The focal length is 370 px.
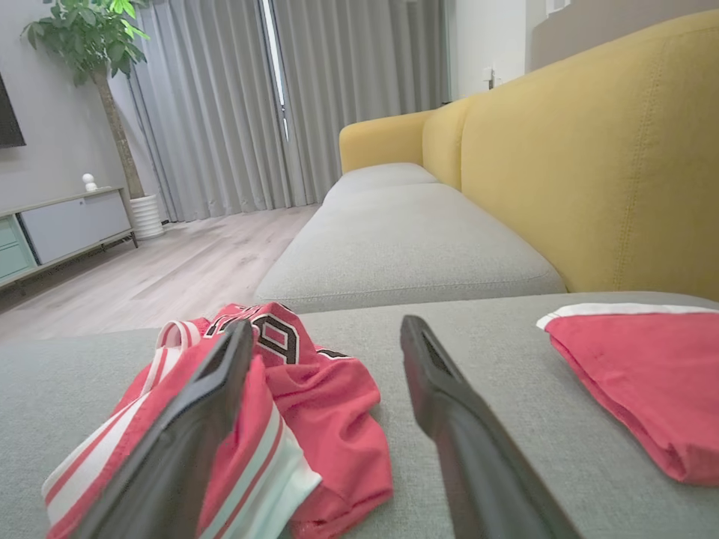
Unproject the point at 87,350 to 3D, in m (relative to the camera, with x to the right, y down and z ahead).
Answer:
(-0.357, 0.105, 0.442)

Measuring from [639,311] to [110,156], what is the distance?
388.4 cm

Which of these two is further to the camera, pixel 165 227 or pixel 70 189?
pixel 165 227

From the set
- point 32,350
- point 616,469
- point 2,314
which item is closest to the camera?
point 616,469

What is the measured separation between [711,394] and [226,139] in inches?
157.29

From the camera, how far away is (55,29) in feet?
8.235

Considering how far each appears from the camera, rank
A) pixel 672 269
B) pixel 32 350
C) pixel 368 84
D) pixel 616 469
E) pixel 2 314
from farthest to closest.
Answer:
pixel 368 84, pixel 2 314, pixel 672 269, pixel 32 350, pixel 616 469

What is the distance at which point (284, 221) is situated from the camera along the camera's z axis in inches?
122.68

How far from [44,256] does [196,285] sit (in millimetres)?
1076

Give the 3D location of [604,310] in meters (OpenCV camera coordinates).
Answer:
(0.194, 0.033, 0.309)

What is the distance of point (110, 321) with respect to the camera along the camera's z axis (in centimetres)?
150.0

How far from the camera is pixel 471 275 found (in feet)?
2.104

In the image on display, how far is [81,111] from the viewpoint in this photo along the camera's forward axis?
285.7 cm

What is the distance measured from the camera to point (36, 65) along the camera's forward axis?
2.482 m

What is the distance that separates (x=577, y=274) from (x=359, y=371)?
535 mm

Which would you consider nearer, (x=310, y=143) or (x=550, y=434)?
(x=550, y=434)

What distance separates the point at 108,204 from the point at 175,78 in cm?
161.0

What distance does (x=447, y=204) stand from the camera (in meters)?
1.119

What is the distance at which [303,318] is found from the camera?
0.471 m

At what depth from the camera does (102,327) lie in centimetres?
144.1

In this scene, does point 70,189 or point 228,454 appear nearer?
point 228,454

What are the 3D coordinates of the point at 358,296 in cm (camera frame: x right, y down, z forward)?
(-0.3, 4.8, 64.4)

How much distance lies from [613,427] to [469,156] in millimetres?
1319
